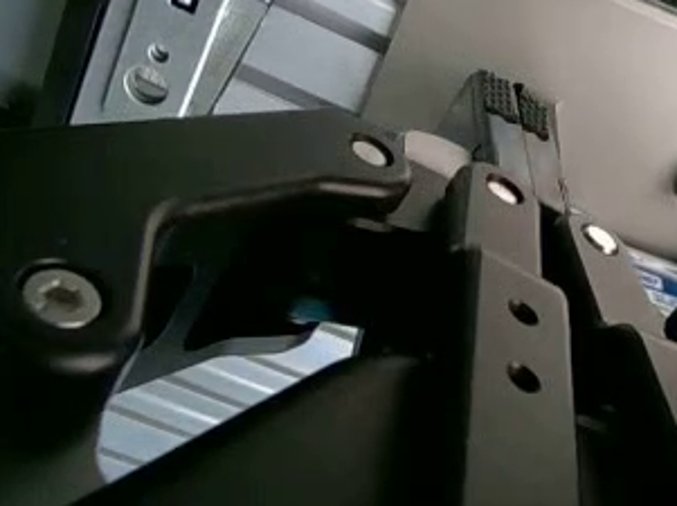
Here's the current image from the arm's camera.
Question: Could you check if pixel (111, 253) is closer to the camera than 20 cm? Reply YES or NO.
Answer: YES

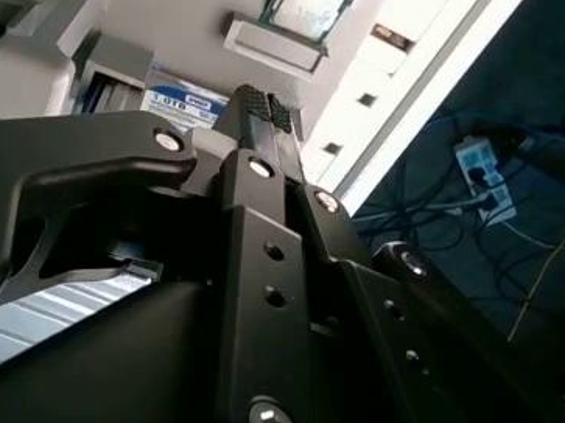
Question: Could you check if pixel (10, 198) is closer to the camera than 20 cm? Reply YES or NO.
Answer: YES

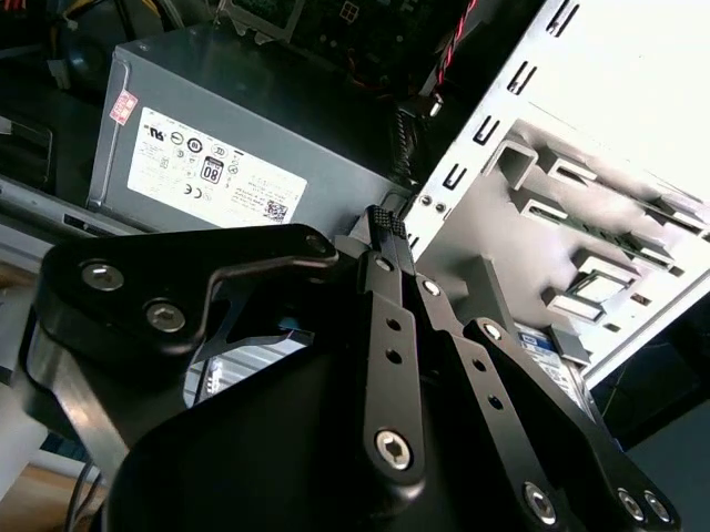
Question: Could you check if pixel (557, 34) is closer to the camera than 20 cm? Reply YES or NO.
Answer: YES

